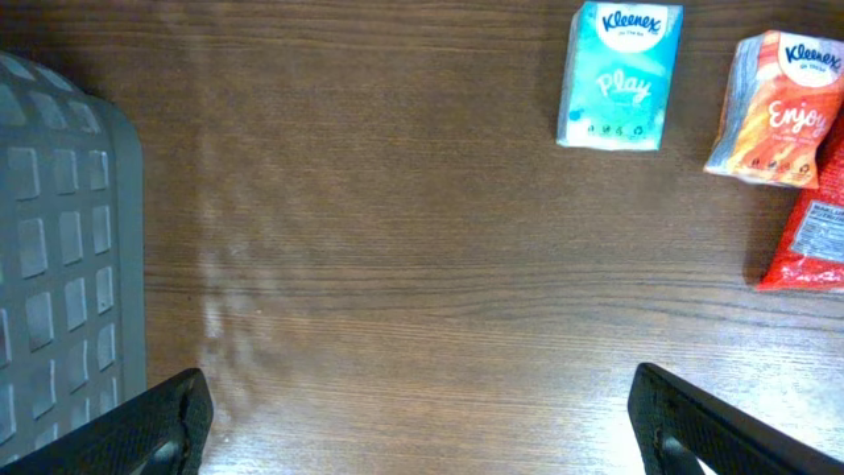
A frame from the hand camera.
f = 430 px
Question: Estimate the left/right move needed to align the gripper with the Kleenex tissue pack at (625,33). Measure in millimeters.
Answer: 108mm to the right or so.

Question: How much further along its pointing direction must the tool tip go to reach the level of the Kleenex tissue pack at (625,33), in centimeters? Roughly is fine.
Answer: Approx. 18cm.

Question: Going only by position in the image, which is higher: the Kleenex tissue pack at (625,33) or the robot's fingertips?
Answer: In the image, the Kleenex tissue pack at (625,33) appears higher than the robot's fingertips.

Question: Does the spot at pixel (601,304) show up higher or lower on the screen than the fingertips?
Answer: The spot at pixel (601,304) is higher in the camera image.

